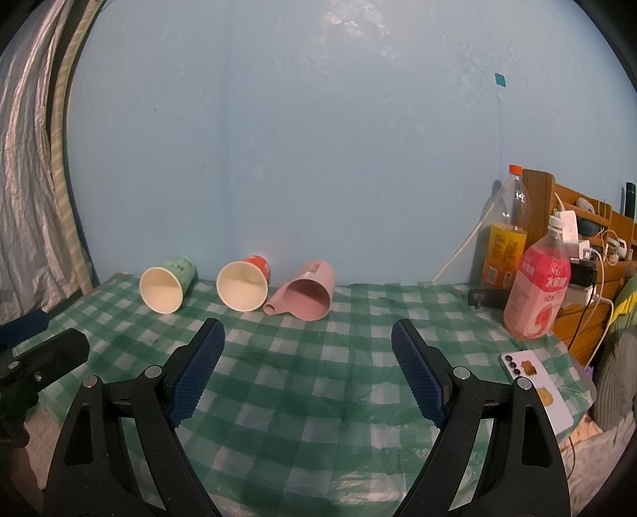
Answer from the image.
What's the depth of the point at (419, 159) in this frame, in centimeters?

38.7 cm.

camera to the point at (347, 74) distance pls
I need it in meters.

0.338 m.

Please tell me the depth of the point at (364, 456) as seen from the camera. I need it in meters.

0.162 m.

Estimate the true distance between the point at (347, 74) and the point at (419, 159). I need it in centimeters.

20.1 cm.

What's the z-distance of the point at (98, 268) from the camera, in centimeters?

52.7 cm.

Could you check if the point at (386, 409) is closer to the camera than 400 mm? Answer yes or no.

Yes.

